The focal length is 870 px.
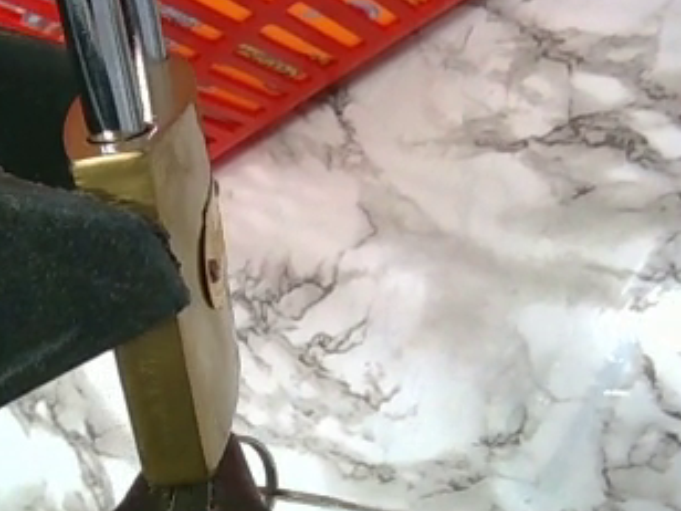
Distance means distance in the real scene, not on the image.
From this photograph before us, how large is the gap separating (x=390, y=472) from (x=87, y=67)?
0.804 feet

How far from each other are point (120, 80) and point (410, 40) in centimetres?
28.4

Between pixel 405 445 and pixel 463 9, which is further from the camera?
pixel 463 9

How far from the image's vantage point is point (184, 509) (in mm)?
104

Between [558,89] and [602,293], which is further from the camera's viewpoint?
[558,89]

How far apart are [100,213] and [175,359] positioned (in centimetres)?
2.3

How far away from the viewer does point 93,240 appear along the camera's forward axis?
0.290 ft

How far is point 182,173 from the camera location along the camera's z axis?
0.10 metres

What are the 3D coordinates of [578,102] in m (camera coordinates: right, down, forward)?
(0.078, -0.050, 0.305)

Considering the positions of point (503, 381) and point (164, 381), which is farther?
point (503, 381)

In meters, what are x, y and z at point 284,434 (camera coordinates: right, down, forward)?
(-0.023, 0.073, 0.348)

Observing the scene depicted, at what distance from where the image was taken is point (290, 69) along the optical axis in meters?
0.36

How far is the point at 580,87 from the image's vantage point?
30.7 cm

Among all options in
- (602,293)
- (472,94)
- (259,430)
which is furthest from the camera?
(259,430)

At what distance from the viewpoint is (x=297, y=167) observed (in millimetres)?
385

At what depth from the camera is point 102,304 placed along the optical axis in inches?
3.60

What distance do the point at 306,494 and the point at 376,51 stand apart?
0.18 metres

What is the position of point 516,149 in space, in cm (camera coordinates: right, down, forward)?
(6.0, -3.6, 31.6)

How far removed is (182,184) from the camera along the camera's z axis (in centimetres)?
10.3

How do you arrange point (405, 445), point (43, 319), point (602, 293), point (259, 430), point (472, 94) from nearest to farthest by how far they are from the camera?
1. point (43, 319)
2. point (602, 293)
3. point (405, 445)
4. point (472, 94)
5. point (259, 430)

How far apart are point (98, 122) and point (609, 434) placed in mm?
213

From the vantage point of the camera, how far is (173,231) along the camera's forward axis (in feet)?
0.33

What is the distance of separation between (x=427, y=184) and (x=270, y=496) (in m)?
0.14
